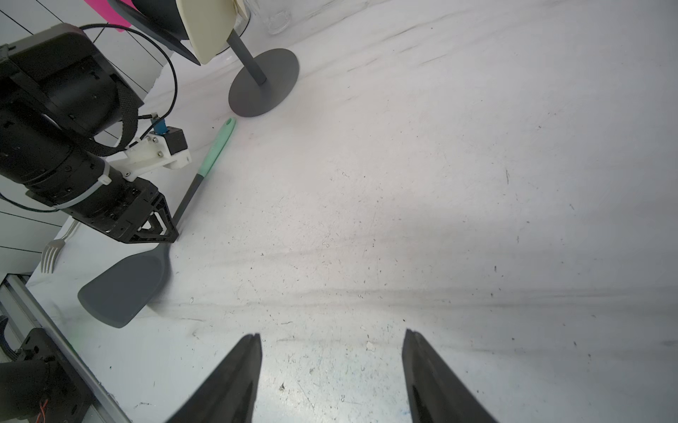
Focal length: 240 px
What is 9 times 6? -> 9 times 6 is 54.
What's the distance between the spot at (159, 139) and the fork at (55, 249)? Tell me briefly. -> Between the spot at (159, 139) and the fork at (55, 249), the distance is 37.5 centimetres.
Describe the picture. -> A black robot arm at the left reaches over a utensil on a pale, streaked tabletop, with a fork and a round-based stand nearby and two dark gripper fingers at the bottom edge.
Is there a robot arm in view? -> Yes, a black robot arm reaches in from the left.
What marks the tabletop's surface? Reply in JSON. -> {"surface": "tabletop", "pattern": "grey marble-like streaks with small dark specks"}
